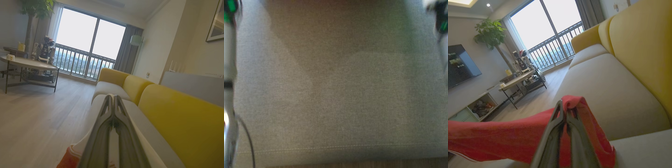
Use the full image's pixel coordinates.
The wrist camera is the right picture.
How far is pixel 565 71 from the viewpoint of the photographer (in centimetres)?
276.5

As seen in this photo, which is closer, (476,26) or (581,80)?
(581,80)

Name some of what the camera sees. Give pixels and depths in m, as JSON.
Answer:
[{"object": "yellow backrest", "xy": [659, 58], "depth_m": 0.358}]

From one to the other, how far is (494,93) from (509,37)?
1.81 meters

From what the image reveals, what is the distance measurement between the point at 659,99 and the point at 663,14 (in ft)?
0.98

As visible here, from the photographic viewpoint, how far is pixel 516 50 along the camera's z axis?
3.45 metres

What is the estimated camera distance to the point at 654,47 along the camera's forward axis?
1.234 ft

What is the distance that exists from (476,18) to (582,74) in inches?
127.42

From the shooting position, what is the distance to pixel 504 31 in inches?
128.33

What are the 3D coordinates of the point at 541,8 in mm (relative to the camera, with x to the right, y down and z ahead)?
(-495, -1999, 3030)

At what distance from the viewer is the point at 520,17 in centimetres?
322.7

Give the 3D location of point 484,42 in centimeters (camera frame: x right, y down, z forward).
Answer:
(-183.2, -100.9, 283.0)

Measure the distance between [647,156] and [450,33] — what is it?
3.25m

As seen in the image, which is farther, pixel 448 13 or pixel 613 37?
pixel 448 13

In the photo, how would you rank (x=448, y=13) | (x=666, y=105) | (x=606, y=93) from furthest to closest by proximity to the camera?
(x=448, y=13) → (x=606, y=93) → (x=666, y=105)

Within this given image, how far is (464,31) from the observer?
2470 millimetres

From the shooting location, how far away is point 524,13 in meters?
3.15

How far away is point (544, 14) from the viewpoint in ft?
10.06
